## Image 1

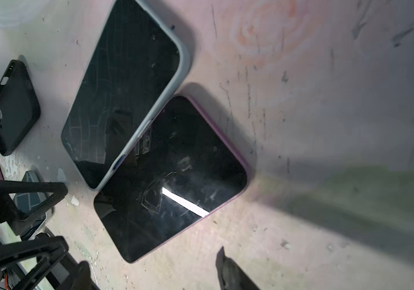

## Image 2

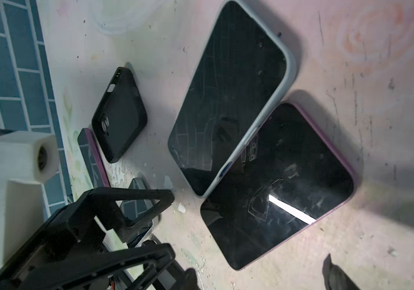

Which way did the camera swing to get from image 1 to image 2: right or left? left
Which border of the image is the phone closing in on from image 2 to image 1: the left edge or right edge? left edge
